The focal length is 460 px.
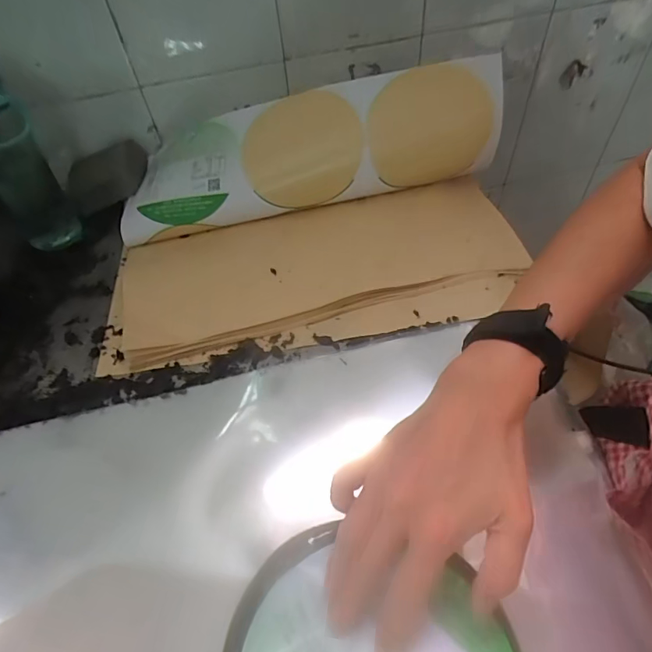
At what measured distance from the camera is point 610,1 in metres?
0.695

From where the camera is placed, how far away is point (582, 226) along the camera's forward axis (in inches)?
12.22

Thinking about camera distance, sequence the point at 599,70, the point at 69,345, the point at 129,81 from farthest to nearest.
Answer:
the point at 599,70 → the point at 129,81 → the point at 69,345

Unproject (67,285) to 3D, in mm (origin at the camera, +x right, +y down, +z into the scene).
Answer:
(-330, -51, 587)

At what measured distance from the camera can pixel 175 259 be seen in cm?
57.9

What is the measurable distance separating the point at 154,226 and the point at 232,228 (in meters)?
0.107

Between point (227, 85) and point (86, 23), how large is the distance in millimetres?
176

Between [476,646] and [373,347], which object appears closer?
[476,646]

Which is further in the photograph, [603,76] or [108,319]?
[603,76]

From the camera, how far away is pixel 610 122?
2.834 feet

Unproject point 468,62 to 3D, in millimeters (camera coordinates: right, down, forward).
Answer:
(170, -315, 550)

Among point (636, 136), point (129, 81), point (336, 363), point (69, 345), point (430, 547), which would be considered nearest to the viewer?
point (430, 547)

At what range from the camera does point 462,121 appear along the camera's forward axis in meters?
0.578

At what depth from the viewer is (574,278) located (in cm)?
30.3

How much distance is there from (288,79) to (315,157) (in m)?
0.149

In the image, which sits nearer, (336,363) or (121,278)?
(336,363)

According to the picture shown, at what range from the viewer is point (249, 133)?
1.890 ft

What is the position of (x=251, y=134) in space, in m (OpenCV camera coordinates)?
(-0.093, -0.240, 0.577)

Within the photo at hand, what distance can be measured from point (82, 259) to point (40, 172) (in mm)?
114

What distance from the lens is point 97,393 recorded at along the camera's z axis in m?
0.486

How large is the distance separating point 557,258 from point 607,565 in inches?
9.73

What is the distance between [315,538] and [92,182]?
568mm

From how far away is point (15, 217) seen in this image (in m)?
0.580
